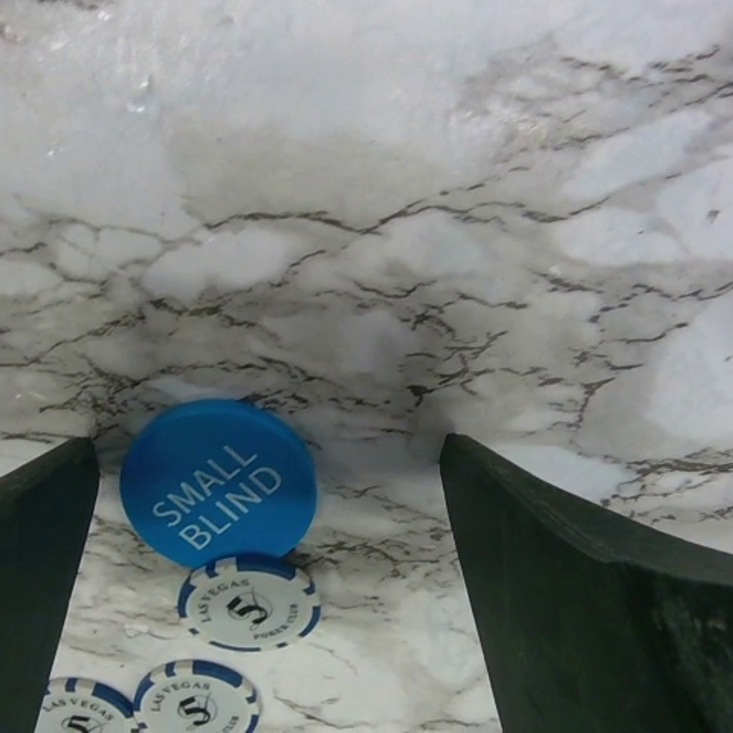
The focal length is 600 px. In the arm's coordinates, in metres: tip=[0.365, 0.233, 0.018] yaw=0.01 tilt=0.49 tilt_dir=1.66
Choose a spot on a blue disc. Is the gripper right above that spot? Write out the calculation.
Blue disc: at (219, 477)
Going straight down, the gripper lands at: (268, 448)
Error right in the picture ≈ -0.012 m
Error up in the picture ≈ -0.006 m
Picture right, in the arm's axes = (cos(yaw), sin(yaw)) = (cos(0.01), sin(0.01)) = (1.000, 0.010)
Picture up, in the arm's axes = (-sin(yaw), cos(yaw)) = (-0.010, 1.000)
Move = error right × picture right + error up × picture up = -0.012 × (1.000, 0.010) + (-0.006) × (-0.010, 1.000) = (-0.012, -0.006) m
New position = tip + move = (0.365, 0.233) + (-0.012, -0.006) = (0.353, 0.227) m
Length of the move = √((-0.012)² + (-0.006)²) = 0.013 m
Lined up (within 0.02 m)? 0.013 < 0.02, so yes
